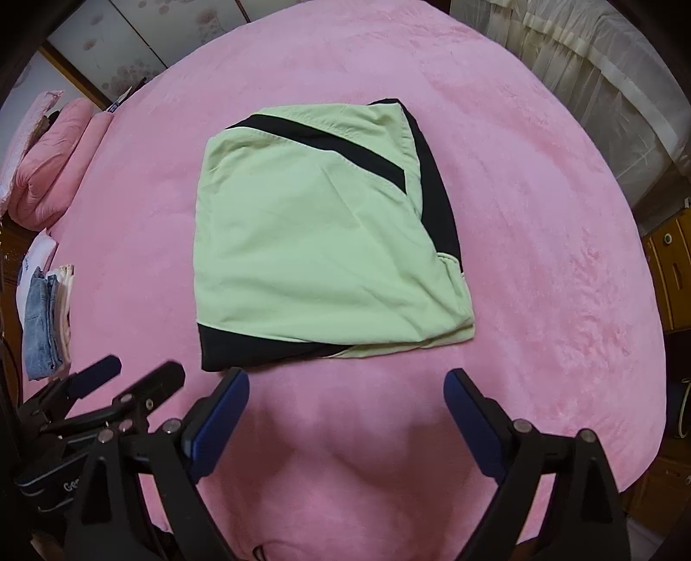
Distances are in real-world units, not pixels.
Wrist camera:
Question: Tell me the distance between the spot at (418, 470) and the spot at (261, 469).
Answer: Roughly 6.3 inches

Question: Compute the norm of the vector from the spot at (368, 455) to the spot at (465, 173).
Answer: Roughly 12.1 inches

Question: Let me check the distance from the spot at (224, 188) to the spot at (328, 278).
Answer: Roughly 6.8 inches

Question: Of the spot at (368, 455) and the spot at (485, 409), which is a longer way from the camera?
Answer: The spot at (368, 455)

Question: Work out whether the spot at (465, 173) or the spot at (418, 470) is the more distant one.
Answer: The spot at (465, 173)

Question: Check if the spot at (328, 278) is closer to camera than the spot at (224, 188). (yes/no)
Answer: Yes

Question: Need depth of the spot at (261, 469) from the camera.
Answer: Roughly 8.9 inches

